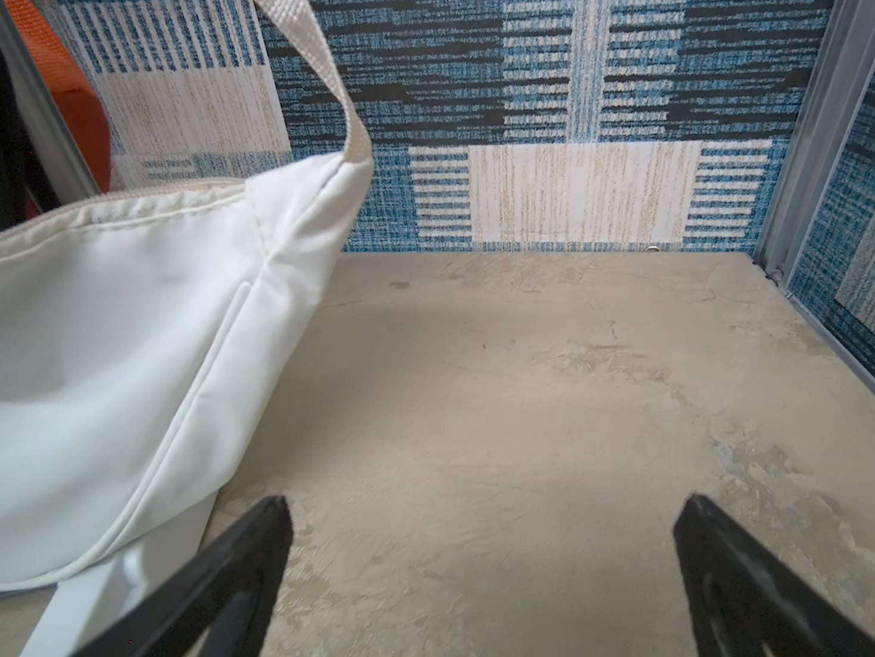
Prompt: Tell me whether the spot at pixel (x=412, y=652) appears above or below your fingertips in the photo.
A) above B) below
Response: B

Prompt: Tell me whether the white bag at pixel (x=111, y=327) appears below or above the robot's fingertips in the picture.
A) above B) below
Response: A

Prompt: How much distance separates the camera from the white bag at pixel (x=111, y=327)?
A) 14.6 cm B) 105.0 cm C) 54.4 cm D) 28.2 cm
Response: A

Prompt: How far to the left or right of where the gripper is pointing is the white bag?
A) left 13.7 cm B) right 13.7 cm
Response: A

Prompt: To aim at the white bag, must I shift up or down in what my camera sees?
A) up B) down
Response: A

